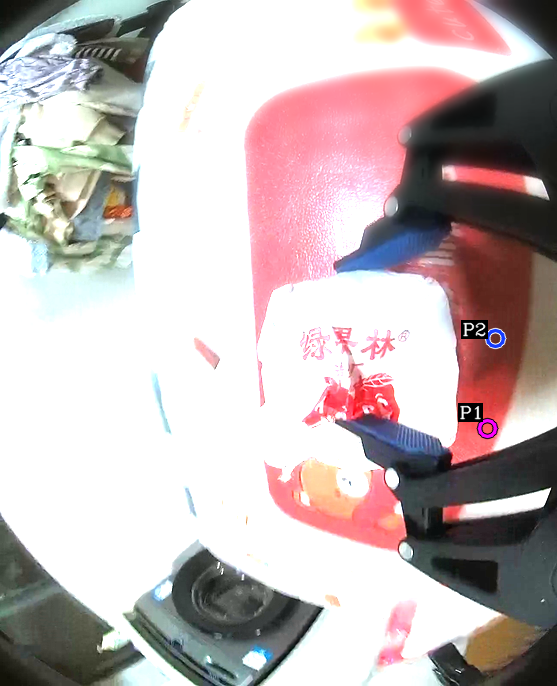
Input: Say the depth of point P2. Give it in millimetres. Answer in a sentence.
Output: It's about 103 mm away.
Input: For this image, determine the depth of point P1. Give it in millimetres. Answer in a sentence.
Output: That's 113 mm.
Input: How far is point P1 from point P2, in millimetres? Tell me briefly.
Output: 56 mm or so.
